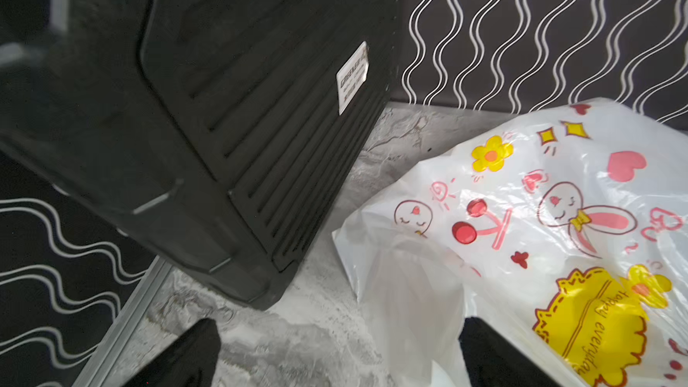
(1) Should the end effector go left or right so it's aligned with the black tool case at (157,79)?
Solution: left
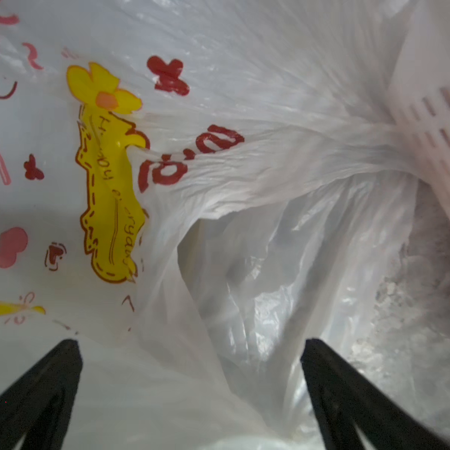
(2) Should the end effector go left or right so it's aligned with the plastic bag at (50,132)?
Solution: left
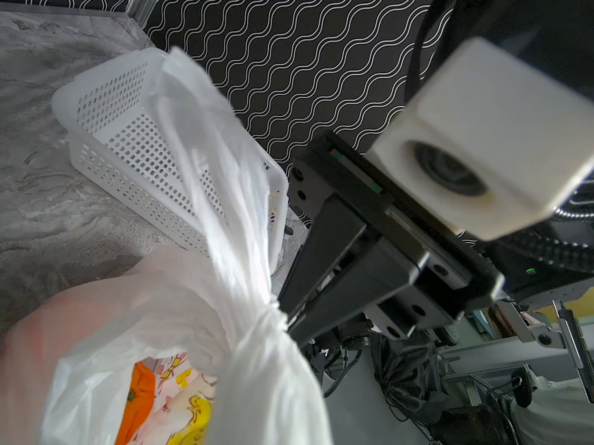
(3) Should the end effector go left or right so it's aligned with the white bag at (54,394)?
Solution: left
